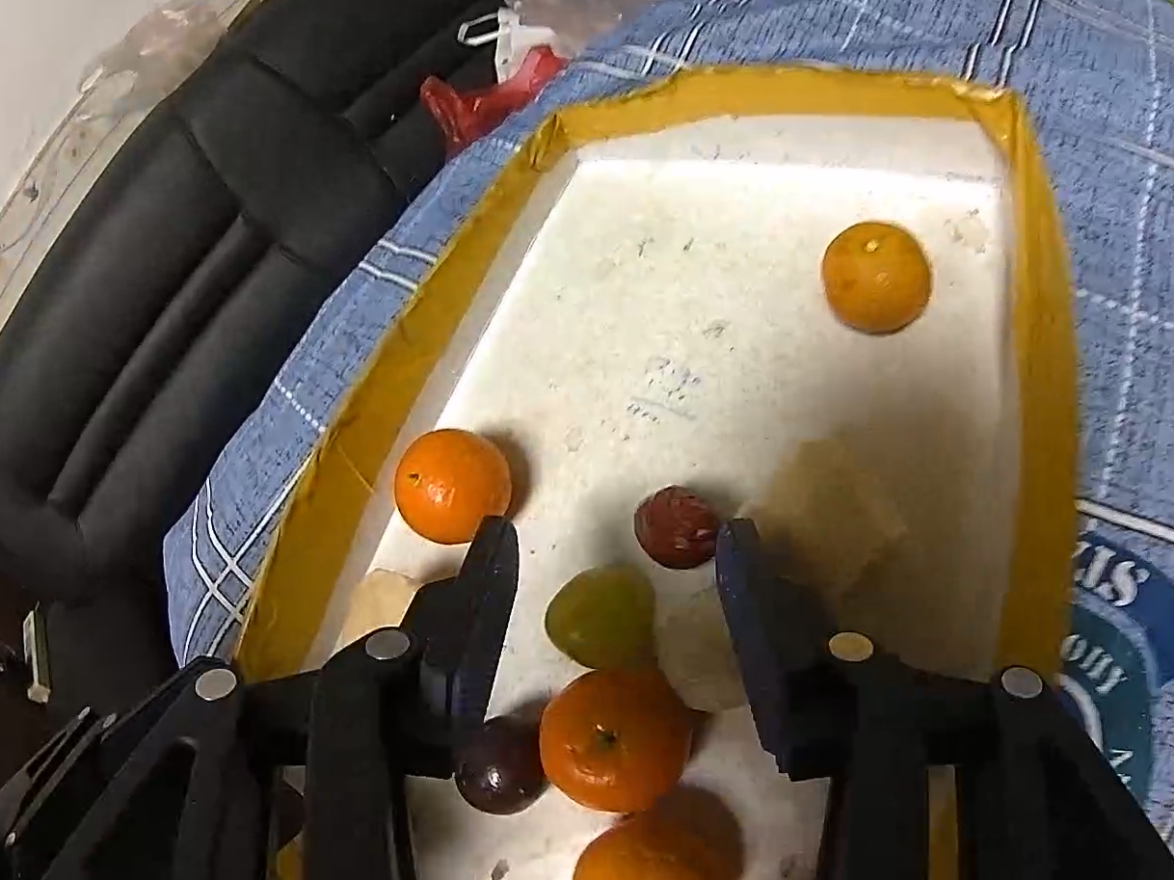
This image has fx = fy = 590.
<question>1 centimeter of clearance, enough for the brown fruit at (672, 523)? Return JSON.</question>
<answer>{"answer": false}</answer>
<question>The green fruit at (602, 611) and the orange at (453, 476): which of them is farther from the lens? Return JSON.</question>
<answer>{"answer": "orange"}</answer>
